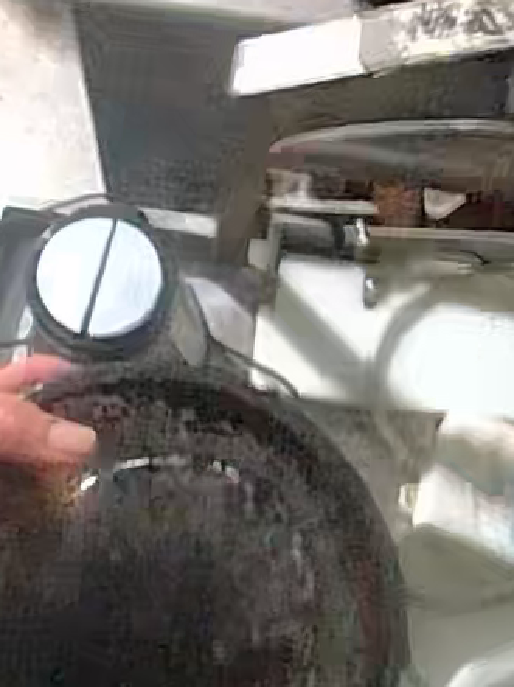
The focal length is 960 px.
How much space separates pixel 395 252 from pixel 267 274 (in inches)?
3.22

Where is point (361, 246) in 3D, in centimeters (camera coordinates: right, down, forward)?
(6.5, -6.1, 60.2)

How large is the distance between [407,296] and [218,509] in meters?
0.234

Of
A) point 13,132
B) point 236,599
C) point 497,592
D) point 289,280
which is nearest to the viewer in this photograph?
point 236,599

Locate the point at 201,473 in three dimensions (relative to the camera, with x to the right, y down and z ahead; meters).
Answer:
(-0.025, 0.057, 0.426)

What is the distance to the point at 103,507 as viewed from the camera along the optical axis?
0.421m

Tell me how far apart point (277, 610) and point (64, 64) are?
118.0 cm

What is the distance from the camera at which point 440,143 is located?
64.8cm

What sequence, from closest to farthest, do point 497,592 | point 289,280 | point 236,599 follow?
point 236,599 < point 497,592 < point 289,280

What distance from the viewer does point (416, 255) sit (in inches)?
23.91

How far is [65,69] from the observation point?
1.425 meters

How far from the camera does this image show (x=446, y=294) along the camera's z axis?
60.5cm

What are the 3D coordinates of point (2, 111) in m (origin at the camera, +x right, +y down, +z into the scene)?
(-0.385, -0.352, 1.435)

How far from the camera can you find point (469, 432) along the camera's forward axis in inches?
22.59

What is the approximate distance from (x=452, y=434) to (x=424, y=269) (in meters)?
0.106

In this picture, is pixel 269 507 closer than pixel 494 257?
Yes

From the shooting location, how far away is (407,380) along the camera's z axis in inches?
23.21

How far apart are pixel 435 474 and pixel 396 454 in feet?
0.083

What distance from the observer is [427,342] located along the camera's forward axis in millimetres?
594

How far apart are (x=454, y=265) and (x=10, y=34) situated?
1036mm

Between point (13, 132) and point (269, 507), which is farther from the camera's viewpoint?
point (13, 132)

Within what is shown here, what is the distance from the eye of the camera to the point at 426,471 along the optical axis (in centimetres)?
57.0

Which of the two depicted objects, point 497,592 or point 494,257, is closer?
point 497,592
